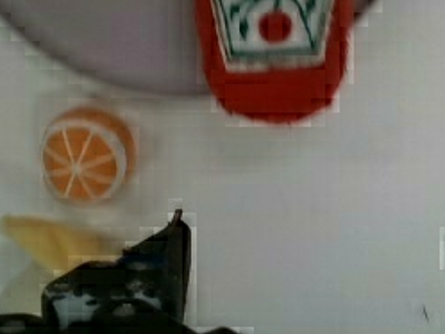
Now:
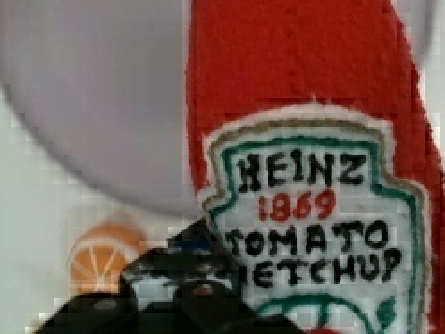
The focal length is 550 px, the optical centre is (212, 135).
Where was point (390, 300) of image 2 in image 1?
moved
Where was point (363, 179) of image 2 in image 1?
moved
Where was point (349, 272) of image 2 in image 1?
moved
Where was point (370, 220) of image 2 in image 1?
moved
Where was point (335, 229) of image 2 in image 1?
moved
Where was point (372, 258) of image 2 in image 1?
moved
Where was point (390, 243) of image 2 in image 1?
moved
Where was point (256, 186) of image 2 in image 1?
moved
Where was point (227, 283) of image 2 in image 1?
on the gripper
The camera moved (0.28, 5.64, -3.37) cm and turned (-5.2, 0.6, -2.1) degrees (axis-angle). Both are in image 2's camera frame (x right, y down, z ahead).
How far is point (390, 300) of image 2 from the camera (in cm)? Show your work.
Same point in image 1: it moved, so can't triangulate
Depth ≈ 13.0 cm
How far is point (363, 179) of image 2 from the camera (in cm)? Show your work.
Same point in image 1: it moved, so can't triangulate
Depth ≈ 12.8 cm
